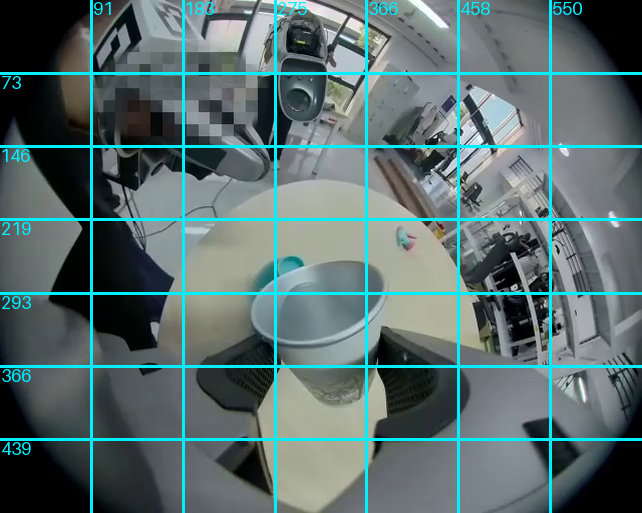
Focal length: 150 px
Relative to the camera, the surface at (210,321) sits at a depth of 18cm.
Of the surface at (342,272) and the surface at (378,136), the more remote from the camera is the surface at (378,136).
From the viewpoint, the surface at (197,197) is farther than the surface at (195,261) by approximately 88cm.
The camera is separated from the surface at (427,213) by 223cm.
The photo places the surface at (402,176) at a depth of 263cm.
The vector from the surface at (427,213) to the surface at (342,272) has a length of 280cm.
